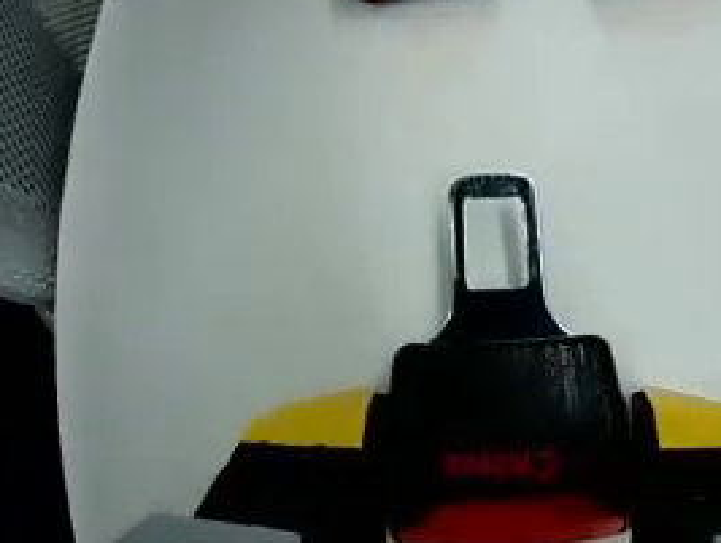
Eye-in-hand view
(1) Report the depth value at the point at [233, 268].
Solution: 16.0 centimeters
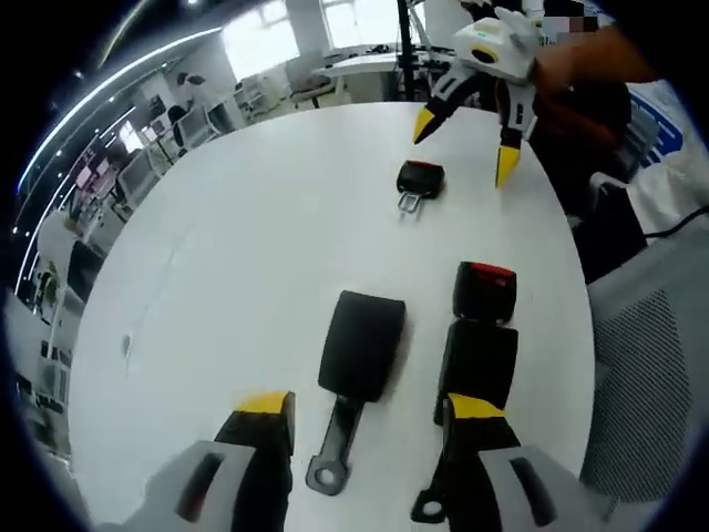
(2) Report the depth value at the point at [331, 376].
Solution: 15.1 centimeters
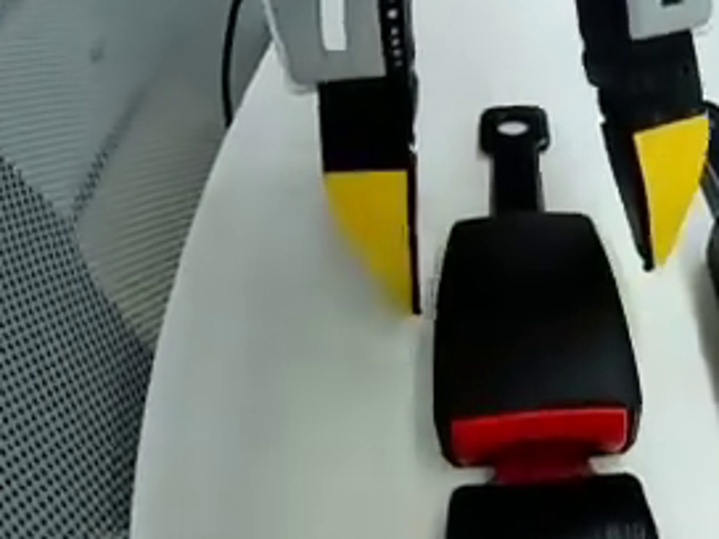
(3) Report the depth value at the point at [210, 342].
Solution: 19.5 centimeters
